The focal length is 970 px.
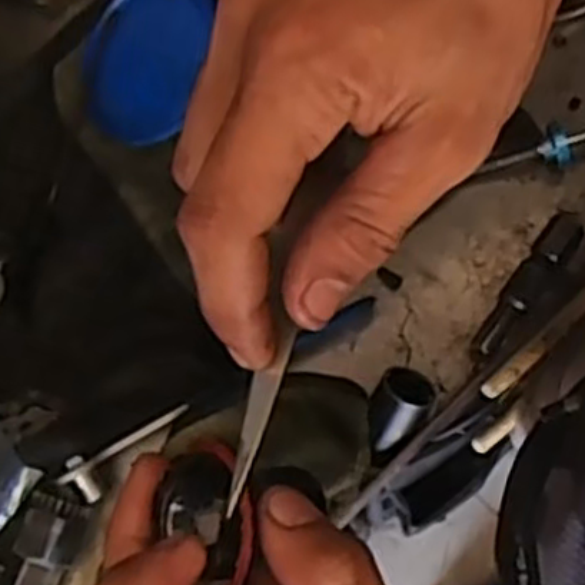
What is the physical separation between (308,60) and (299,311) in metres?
0.069

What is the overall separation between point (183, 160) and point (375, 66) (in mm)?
67

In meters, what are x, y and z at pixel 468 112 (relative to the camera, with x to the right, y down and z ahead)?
(0.046, -0.047, 0.247)

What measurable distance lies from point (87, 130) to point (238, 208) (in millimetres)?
393

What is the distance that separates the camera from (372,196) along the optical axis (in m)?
0.257

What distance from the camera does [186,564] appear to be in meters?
0.253

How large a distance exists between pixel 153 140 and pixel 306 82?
369 millimetres

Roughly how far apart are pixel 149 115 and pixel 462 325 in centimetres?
22.5

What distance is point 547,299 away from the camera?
0.546 m

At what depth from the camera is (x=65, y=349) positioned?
562 mm

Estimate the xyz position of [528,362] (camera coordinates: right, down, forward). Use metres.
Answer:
(0.160, 0.047, 0.641)

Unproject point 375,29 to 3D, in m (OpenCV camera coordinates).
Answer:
(0.020, -0.063, 0.230)

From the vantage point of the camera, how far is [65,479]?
20.63 inches

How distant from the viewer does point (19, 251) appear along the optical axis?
1.912 ft

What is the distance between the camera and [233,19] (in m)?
0.250

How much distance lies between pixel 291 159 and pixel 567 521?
0.309 metres

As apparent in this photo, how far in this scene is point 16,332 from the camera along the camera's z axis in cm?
57.2

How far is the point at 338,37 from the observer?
0.229 meters
